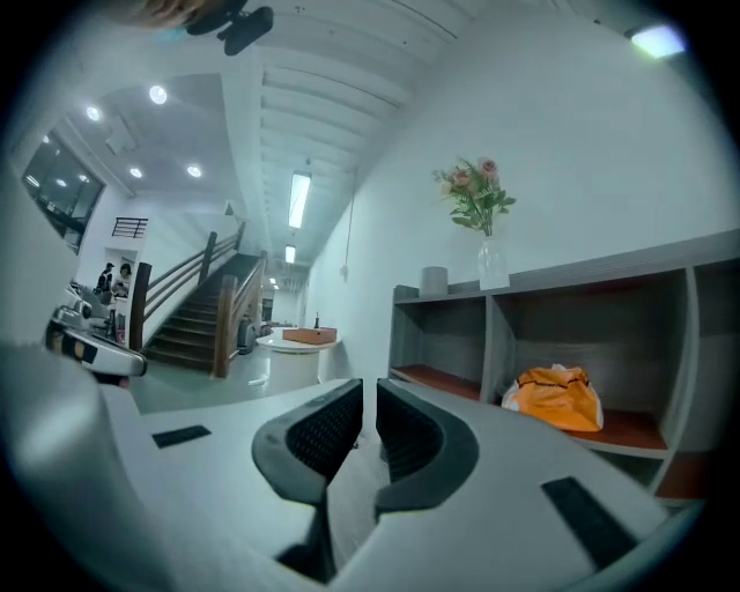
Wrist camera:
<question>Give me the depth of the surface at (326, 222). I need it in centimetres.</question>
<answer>301 centimetres</answer>
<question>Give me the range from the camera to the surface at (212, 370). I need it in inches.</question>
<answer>71 inches</answer>
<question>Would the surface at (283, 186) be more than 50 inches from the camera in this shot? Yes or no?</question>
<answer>Yes</answer>
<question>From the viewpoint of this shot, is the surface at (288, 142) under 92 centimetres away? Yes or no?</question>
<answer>No</answer>
